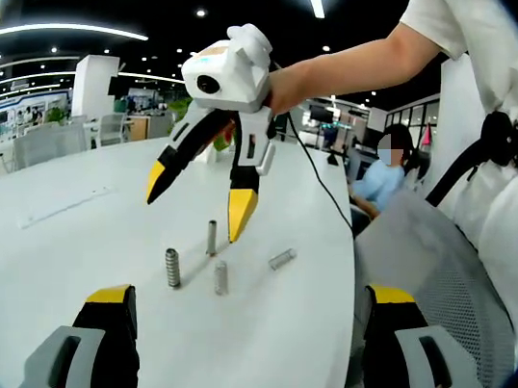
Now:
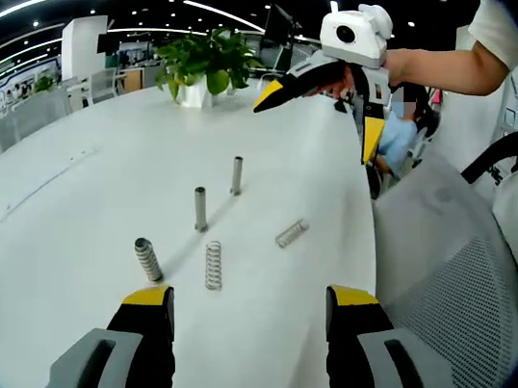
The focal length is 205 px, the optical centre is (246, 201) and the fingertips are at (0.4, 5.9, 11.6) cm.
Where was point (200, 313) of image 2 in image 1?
[209, 312]
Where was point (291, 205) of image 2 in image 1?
[282, 239]
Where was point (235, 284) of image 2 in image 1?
[237, 295]
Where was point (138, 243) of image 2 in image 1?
[168, 251]
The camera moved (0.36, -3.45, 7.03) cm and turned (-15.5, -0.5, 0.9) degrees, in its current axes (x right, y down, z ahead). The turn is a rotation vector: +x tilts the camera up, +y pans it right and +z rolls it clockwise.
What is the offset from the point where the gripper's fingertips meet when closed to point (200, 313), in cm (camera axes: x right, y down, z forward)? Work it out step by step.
In image 1: (209, 312)
Lens distortion: large, but it has little effect on this depth
With the camera's turn undone = (209, 312) rotated by (15.5, 0.5, -0.9) degrees = (216, 248)
Shift in y = 248 - 313 = -65 px
Pixels from centre = 248 - 201 = 47 px
Depth = (focal length × move down - pixels from centre × move ahead) / shift = (205 × (-3.45) - 47 × 7.03) / (-65) = (-707.25 - 330.41) / (-65) = -1037.66 / (-65) = 16.0 cm
Right of the camera ≈ -4.1 cm
Down from the camera ≈ 10.0 cm
From the fingertips = (right, down, depth) - fingertips = (-4.1, 10.0, 16.0) - (0.4, 5.9, 11.6) = (-4.5, 4.1, 4.4) cm
Would the fingertips close on that exact spot? no
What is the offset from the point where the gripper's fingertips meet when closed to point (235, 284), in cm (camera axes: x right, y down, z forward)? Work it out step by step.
In image 1: (237, 295)
Lens distortion: small
With the camera's turn undone = (237, 295) rotated by (15.5, 0.5, -0.9) degrees = (240, 234)
Shift in y = 234 - 284 = -50 px
Pixels from centre = 234 - 201 = 33 px
Depth = (focal length × move down - pixels from centre × move ahead) / shift = (205 × (-3.45) - 33 × 7.03) / (-50) = (-707.25 - 231.99) / (-50) = -939.24 / (-50) = 18.8 cm
Right of the camera ≈ -1.1 cm
Down from the camera ≈ 8.1 cm
From the fingertips = (right, down, depth) - fingertips = (-1.1, 8.1, 18.8) - (0.4, 5.9, 11.6) = (-1.5, 2.2, 7.2) cm
Would the fingertips close on that exact spot? no
